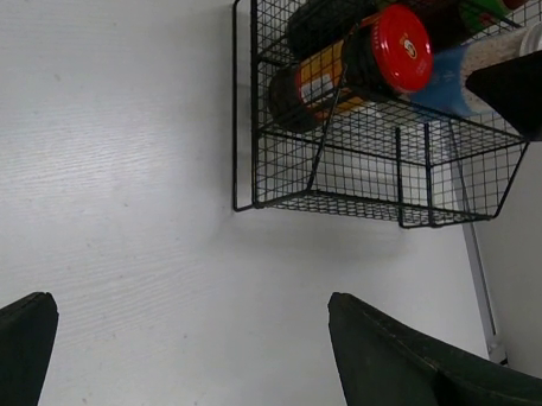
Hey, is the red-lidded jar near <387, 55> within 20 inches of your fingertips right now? yes
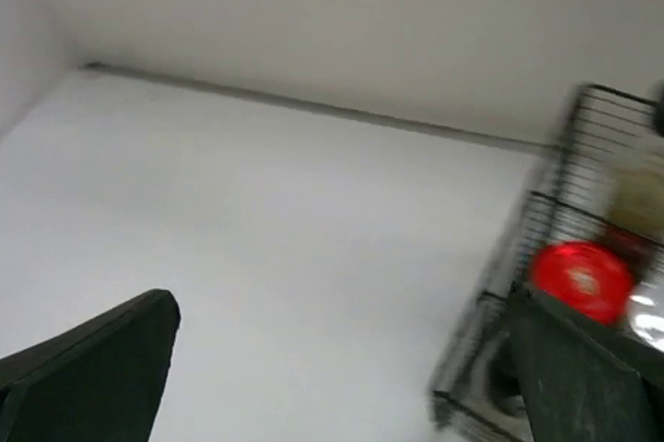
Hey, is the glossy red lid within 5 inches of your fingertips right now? no
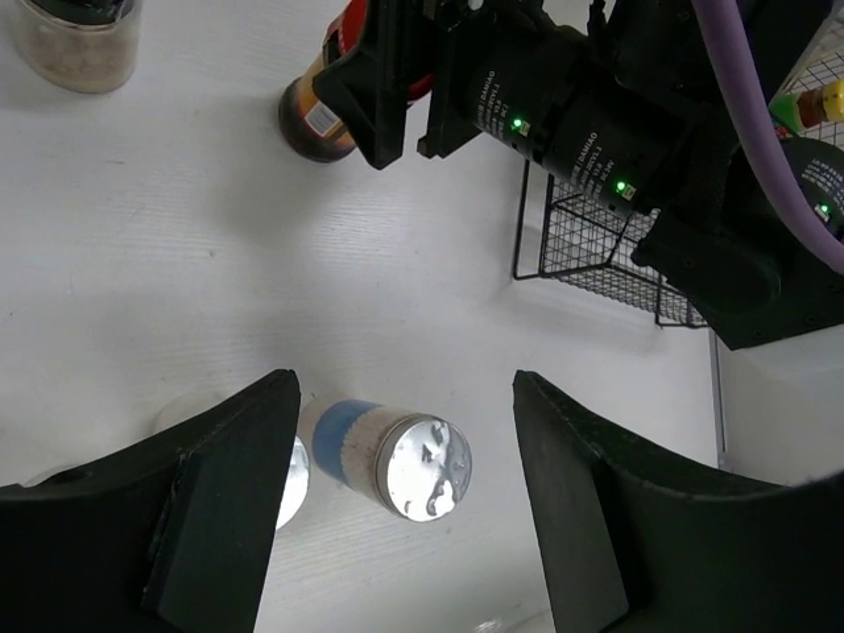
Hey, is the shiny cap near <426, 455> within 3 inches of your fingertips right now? no
